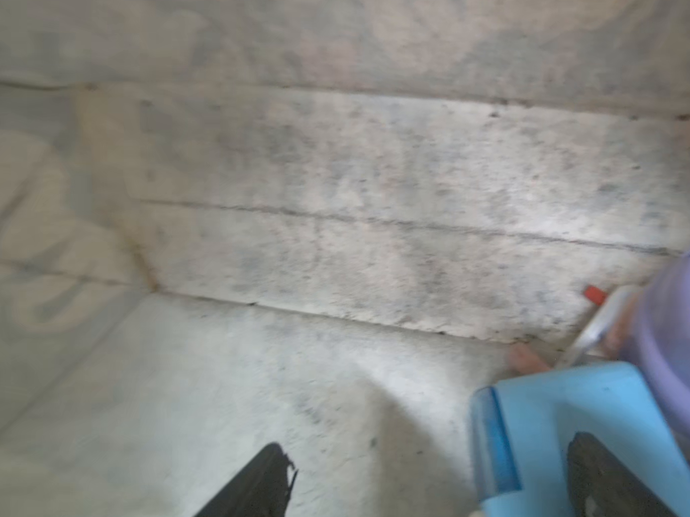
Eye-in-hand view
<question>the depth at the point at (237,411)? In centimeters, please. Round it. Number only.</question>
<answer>18</answer>
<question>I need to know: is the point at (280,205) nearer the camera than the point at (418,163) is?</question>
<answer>no</answer>
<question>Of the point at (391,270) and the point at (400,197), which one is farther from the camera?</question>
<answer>point at (391,270)</answer>
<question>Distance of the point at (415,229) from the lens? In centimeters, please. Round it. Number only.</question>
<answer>16</answer>
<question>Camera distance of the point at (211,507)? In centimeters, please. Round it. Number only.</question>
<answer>7</answer>
